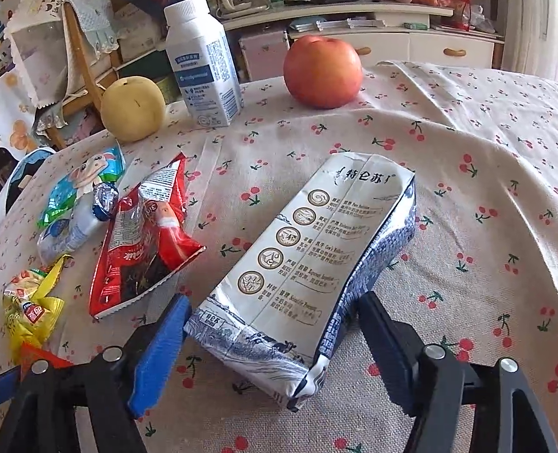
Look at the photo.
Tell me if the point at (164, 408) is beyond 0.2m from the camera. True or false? False
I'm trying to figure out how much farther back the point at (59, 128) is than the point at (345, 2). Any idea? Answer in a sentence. The depth of the point at (59, 128) minus the depth of the point at (345, 2) comes out to 0.158m.
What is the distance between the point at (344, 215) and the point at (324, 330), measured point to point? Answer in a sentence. The actual distance between the point at (344, 215) and the point at (324, 330) is close to 0.052m.
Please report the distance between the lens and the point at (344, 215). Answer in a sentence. Looking through the camera, the point at (344, 215) is about 0.120m away.
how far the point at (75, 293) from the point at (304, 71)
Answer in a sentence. In the real scene, the point at (75, 293) and the point at (304, 71) are separated by 0.264m, point to point.
